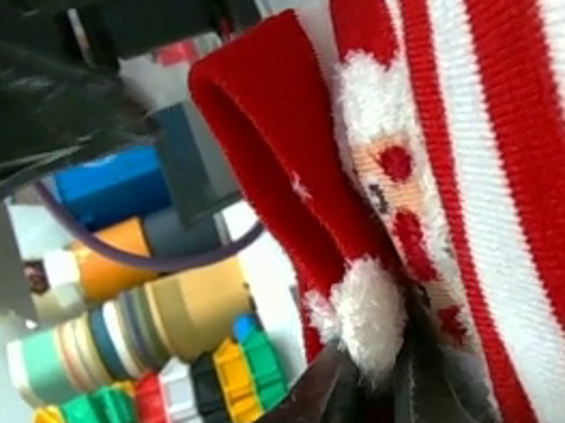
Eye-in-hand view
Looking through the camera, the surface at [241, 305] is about 2.44 m away.
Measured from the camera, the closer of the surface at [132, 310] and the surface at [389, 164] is the surface at [389, 164].
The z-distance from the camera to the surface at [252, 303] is 2.44 m.
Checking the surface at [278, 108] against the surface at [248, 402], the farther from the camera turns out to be the surface at [248, 402].
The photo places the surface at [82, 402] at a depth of 2.25 m.
